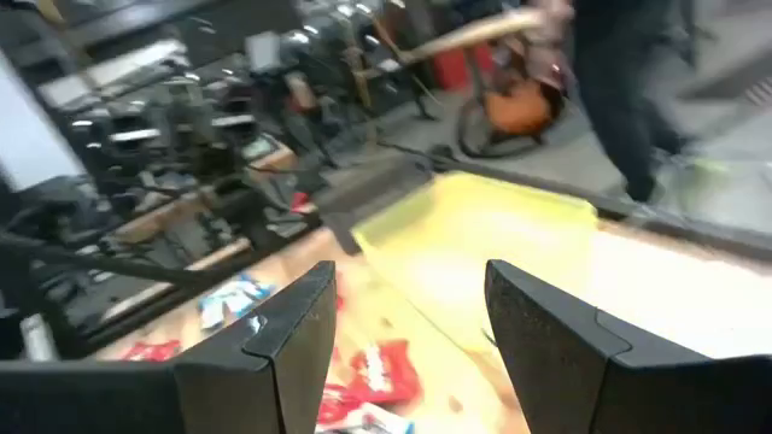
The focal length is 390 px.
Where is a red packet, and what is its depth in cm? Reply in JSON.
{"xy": [384, 385], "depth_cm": 35.0}
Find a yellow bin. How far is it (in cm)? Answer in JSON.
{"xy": [471, 221], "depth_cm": 57.8}
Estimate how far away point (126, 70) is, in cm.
338.0
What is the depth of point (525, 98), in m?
2.861
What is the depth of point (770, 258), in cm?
32.2
